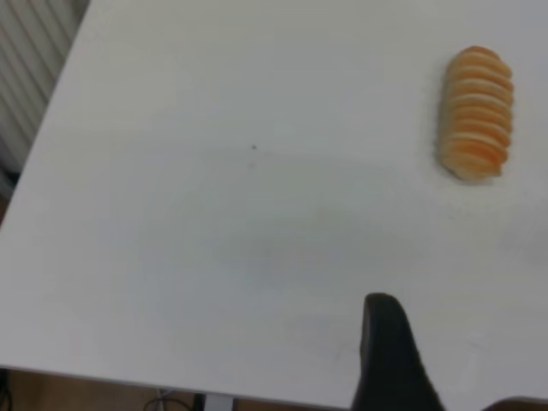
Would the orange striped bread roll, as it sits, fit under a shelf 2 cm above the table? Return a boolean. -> false
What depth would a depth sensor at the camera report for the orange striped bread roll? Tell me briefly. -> Along the camera's viewing axis, the orange striped bread roll is 47.5 cm out.
